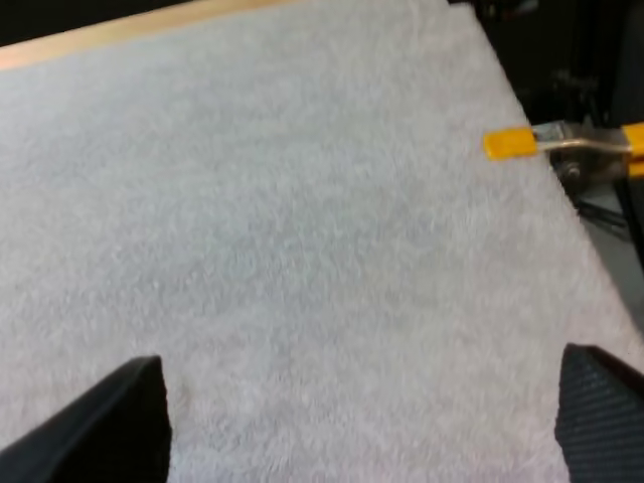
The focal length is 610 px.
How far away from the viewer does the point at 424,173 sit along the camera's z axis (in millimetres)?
397

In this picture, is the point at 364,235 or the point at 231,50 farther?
the point at 231,50

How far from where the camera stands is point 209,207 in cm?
40.7

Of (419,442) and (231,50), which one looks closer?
(419,442)

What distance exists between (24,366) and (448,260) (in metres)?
0.256

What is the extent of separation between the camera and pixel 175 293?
37.2cm

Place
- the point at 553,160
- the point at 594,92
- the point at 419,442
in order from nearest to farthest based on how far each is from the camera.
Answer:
the point at 419,442 → the point at 553,160 → the point at 594,92

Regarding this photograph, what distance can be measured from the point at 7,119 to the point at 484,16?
1.320ft

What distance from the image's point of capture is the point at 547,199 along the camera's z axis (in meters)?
0.369

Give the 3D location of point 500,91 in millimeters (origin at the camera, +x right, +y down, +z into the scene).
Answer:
(118, -110, 425)

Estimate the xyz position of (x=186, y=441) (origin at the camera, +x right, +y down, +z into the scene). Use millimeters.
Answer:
(-77, 102, 330)

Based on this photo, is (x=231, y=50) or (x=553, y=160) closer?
(x=553, y=160)

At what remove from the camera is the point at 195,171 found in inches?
16.89

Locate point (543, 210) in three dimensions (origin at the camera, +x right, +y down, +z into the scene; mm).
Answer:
(127, -24, 366)

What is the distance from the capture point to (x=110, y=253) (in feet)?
1.306

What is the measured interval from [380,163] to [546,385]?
0.576 feet

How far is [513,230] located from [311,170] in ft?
0.448

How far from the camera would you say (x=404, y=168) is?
401 mm

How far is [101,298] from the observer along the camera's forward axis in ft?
1.239

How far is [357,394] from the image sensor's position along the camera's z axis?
0.333 metres

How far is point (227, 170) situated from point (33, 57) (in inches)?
9.91

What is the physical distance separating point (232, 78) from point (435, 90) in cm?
15.8

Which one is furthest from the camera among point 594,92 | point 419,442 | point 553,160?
point 594,92
